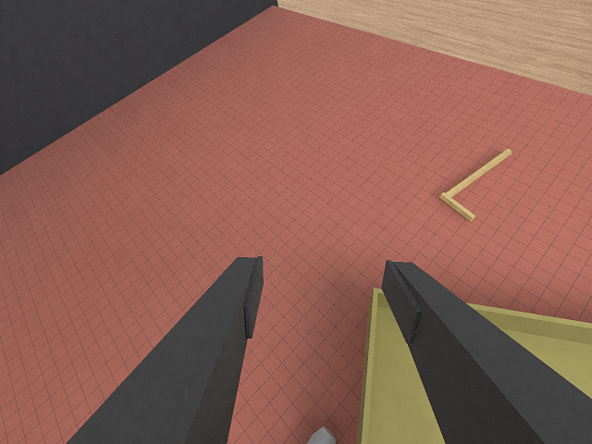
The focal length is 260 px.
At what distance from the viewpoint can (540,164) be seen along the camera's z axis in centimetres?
23.5

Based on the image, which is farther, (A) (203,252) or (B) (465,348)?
(A) (203,252)

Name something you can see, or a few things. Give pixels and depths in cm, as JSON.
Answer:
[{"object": "hex key", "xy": [469, 180], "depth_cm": 23.1}]

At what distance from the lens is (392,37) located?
205.0 centimetres

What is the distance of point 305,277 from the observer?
21.7cm

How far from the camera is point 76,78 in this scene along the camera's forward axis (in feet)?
1.161

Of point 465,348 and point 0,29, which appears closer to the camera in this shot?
point 465,348

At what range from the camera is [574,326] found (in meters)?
0.142

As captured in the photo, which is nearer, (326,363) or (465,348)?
(465,348)

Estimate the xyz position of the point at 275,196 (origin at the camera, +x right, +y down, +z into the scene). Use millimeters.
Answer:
(-21, -25, 264)

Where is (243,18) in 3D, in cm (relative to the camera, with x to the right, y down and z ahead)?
(-9.1, -35.6, 46.2)

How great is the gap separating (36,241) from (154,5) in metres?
0.343

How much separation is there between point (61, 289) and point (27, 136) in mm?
248

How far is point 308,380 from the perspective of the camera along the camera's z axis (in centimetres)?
18.0

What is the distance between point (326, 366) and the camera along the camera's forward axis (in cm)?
18.3

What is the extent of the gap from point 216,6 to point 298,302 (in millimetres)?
478

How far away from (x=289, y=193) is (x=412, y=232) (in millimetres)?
117

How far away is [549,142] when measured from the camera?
0.244m
